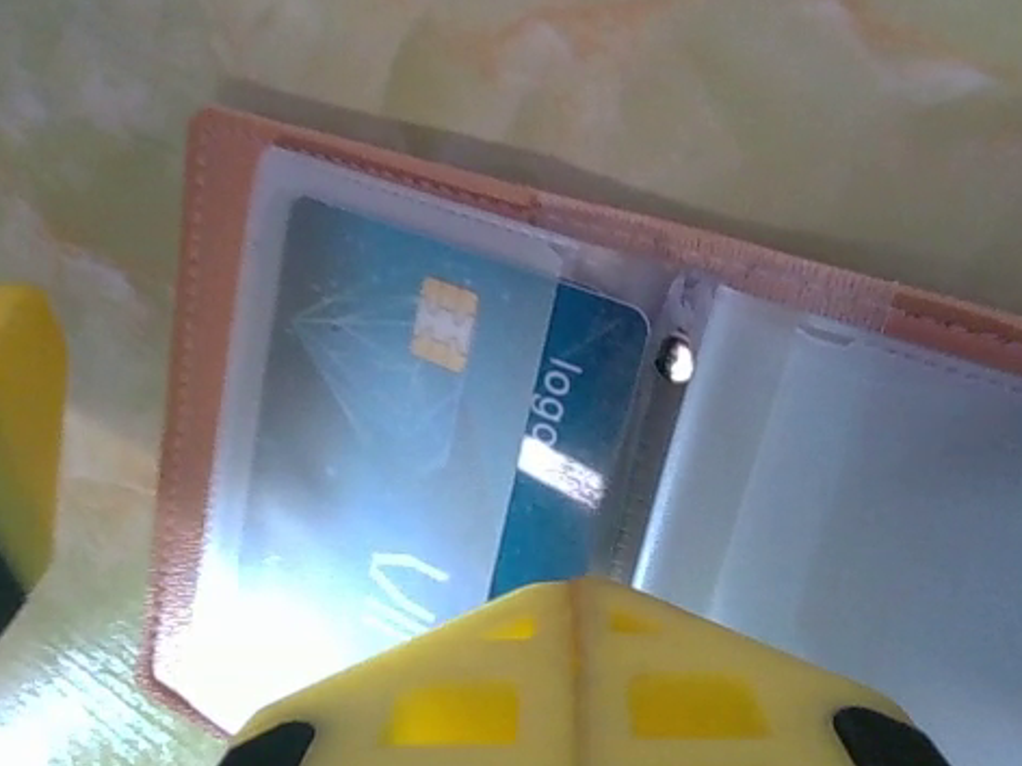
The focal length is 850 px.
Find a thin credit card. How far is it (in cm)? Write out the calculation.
Position in the image: (596, 345)
Edge pixels: (524, 439), (618, 459)
Size in pixels = √((618 - 524)² + (459 - 439)²) = 96 px
Actual size ≈ 1.3 cm
Distance = focal length · actual size / size in pixels = 850 · 1.3 / 96 = 11.5 cm
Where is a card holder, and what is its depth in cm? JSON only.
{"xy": [966, 505], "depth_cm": 9.2}
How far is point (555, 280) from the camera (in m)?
0.107
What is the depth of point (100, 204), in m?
0.147
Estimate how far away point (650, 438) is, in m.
0.105
